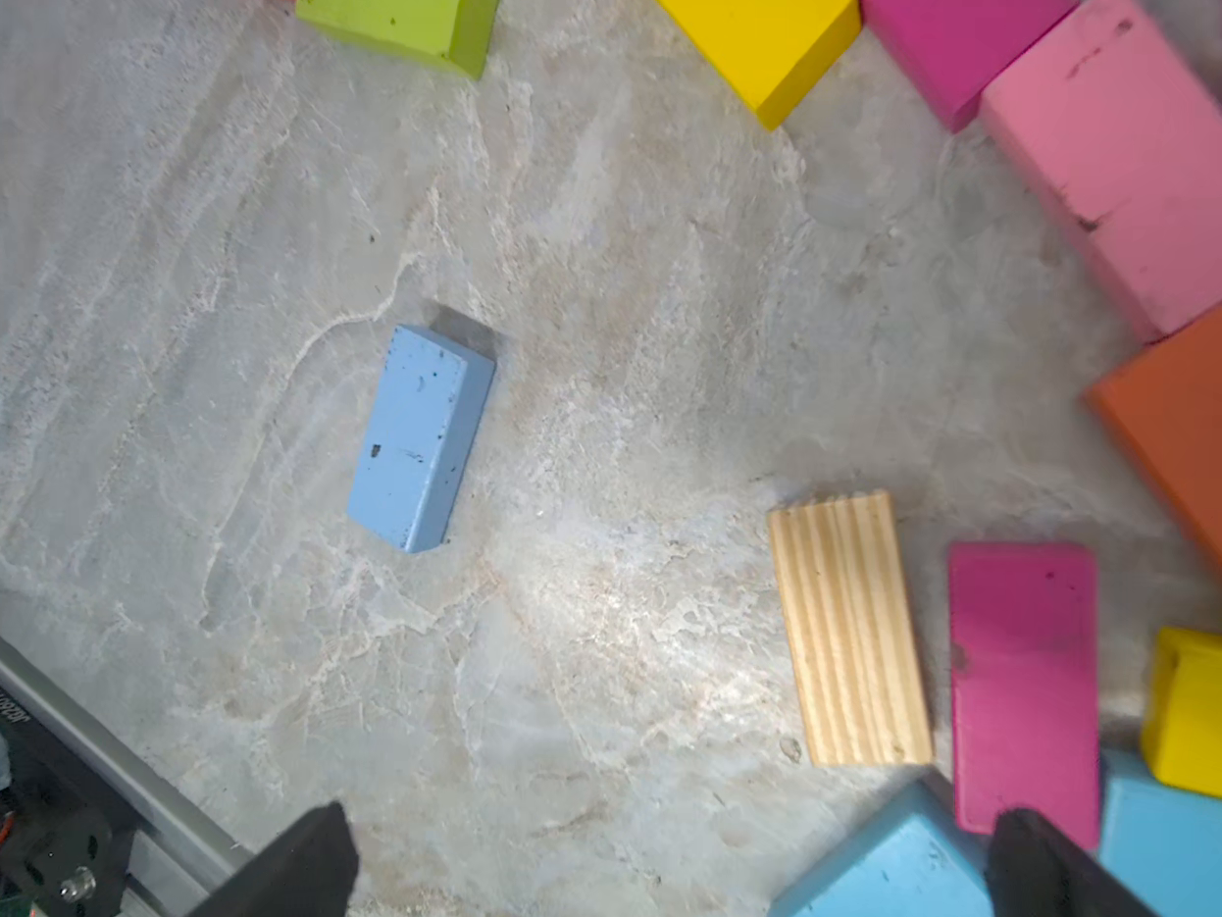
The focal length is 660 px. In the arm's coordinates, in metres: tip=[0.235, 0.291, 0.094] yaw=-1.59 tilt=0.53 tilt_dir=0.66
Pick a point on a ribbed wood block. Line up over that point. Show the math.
Ribbed wood block: pixel (848, 633)
Going straight down, the gripper lands at: (789, 669)
Gap right in the image: about 0.015 m
Gap up in the image: about 0.010 m
Image right, in the arm's axes = (cos(yaw), sin(yaw)) = (cos(-1.59), sin(-1.59)) = (-0.019, -1.000)
Image up, in the arm's axes = (-sin(yaw), cos(yaw)) = (1.000, -0.019)
Move = gap right * image right + gap up * image up = 0.015 * (-0.019, -1.000) + 0.010 * (1.000, -0.019) = (0.010, -0.015) m
New position = tip + move = (0.235, 0.291) + (0.010, -0.015) = (0.245, 0.276) m
Distance to move = sqrt(0.010^2 + (-0.015)^2) = 0.018 m
Lined up to begin with (within 0.02 m)? 0.018 < 0.02, so yes
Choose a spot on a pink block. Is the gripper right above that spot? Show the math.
Pink block: pixel (1142, 158)
Going straight down, the gripper lands at: (789, 669)
Gap right in the image: about 0.070 m
Gap up in the image: about 0.107 m
Image right, in the arm's axes = (cos(yaw), sin(yaw)) = (cos(-1.59), sin(-1.59)) = (-0.019, -1.000)
Image up, in the arm's axes = (-sin(yaw), cos(yaw)) = (1.000, -0.019)
Move = gap right * image right + gap up * image up = 0.070 * (-0.019, -1.000) + 0.107 * (1.000, -0.019) = (0.106, -0.072) m
New position = tip + move = (0.235, 0.291) + (0.106, -0.072) = (0.341, 0.219) m
Distance to move = sqrt(0.106^2 + (-0.072)^2) = 0.128 m
Lined up (within 0.02 m)? 0.128 >= 0.02, so no
